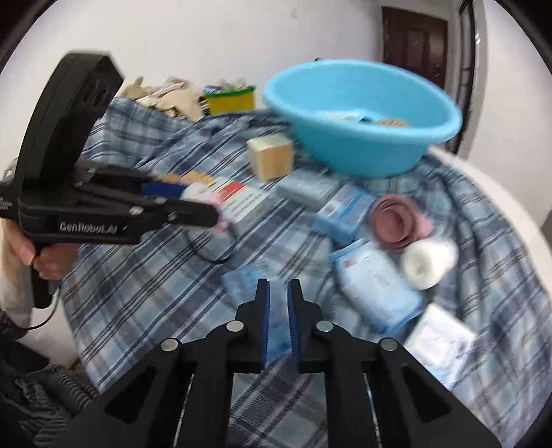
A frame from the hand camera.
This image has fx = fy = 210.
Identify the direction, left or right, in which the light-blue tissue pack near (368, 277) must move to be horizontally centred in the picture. left
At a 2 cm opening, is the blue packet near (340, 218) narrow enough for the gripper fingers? nope
